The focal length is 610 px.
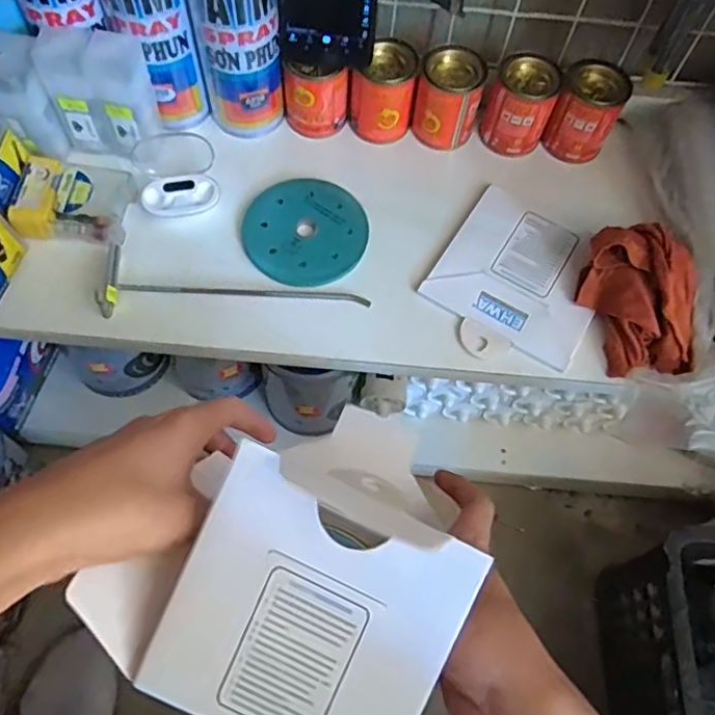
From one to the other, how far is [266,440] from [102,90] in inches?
11.98

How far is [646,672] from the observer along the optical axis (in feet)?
2.012

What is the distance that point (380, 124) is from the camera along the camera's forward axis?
0.538 metres

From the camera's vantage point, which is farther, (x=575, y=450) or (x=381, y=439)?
(x=575, y=450)

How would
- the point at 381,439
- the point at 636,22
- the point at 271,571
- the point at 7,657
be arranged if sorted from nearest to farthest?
the point at 271,571 < the point at 381,439 < the point at 636,22 < the point at 7,657

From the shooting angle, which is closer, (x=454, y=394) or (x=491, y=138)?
(x=491, y=138)

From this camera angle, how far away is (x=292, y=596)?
287mm

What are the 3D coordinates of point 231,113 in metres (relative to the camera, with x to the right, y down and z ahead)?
(-0.109, -0.210, 0.527)

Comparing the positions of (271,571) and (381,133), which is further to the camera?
(381,133)

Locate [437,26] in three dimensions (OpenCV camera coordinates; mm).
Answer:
(74, -306, 566)

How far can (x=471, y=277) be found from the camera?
0.495 metres

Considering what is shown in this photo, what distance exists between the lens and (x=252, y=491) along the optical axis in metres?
0.293

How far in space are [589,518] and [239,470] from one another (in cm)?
61.7

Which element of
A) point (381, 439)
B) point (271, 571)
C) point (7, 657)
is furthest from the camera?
point (7, 657)

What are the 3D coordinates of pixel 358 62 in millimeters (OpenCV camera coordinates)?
(0, -240, 499)

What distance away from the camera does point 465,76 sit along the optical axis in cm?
52.2

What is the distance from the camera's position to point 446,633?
0.275m

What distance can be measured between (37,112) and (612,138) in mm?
500

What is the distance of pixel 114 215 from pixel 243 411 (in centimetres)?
22.7

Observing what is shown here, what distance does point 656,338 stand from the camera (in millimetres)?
458

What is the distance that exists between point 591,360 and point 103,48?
1.429ft

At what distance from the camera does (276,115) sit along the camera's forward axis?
0.548 meters

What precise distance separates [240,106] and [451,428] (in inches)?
17.49
